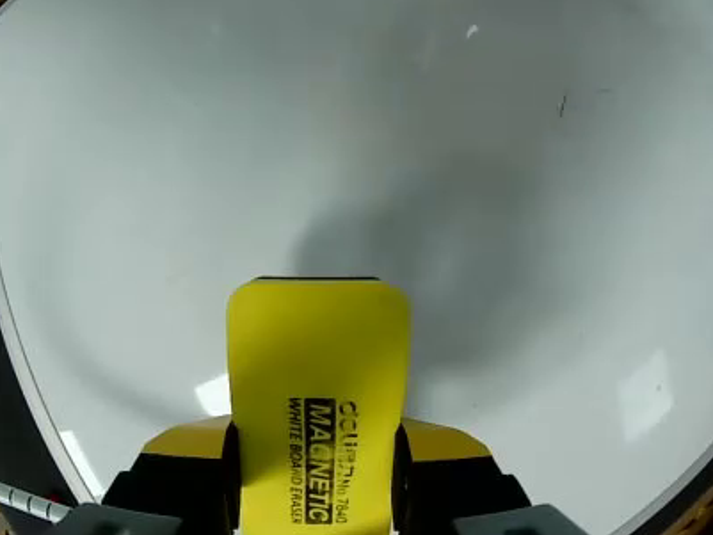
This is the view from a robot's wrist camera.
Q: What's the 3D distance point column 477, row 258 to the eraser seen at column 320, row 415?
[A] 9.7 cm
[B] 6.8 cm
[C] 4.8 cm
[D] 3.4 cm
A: [A]
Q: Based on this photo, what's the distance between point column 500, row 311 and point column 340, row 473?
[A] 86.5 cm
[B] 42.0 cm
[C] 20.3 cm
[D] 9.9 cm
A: [D]
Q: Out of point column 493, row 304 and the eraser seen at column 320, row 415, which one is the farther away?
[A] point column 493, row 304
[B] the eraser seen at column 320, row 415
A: [A]
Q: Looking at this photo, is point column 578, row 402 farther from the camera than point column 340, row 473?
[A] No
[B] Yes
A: [B]
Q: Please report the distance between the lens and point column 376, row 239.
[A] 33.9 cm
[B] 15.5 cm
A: [B]
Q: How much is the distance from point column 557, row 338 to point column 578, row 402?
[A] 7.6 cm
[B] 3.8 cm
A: [B]
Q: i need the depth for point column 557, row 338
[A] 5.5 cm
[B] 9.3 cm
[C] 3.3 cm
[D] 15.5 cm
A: [D]
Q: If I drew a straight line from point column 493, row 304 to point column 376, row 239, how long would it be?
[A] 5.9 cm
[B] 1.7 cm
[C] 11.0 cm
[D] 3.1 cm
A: [A]
